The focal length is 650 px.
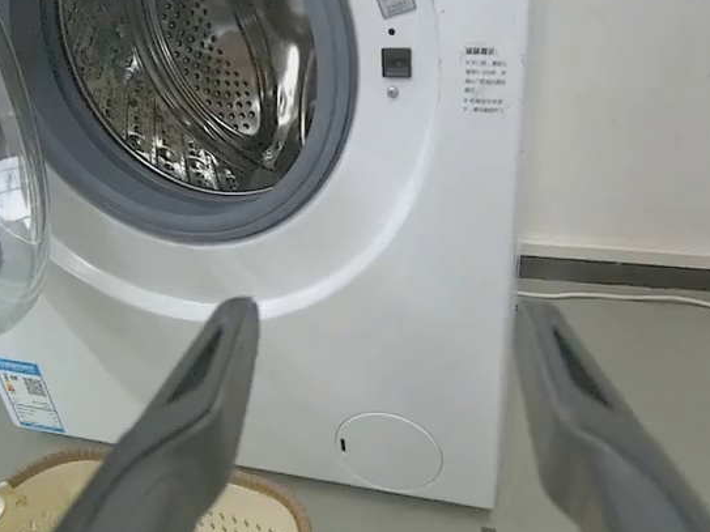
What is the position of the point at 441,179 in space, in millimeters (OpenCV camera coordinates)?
(67, -67, 497)

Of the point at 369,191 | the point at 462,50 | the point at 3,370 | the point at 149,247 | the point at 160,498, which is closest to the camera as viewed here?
the point at 160,498

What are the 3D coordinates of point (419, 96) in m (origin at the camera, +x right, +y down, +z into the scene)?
(0.049, -0.130, 0.488)

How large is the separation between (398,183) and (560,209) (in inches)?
23.44

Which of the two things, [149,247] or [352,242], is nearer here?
[352,242]

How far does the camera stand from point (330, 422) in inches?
25.92

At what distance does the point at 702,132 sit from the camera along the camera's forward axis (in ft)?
3.041

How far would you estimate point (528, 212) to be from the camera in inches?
41.63

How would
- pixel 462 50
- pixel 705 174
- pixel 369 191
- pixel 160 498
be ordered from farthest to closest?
pixel 705 174
pixel 369 191
pixel 462 50
pixel 160 498

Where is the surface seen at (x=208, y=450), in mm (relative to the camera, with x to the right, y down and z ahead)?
(-19, 24, 85)

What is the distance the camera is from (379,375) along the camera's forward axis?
2.002 feet

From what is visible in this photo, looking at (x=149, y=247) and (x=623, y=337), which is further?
(x=623, y=337)

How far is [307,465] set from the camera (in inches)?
27.65

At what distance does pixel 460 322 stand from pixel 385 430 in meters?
0.160

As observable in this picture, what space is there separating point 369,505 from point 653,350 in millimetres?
491

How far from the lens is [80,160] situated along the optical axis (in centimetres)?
62.1

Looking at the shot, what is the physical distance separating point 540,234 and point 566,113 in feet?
0.679

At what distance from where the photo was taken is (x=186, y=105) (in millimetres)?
855

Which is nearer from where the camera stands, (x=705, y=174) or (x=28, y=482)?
(x=28, y=482)

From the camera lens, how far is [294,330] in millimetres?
610

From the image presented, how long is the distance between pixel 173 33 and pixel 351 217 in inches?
16.57

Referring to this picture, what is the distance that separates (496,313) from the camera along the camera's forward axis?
53.9cm

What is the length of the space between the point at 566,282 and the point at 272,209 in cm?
68.2
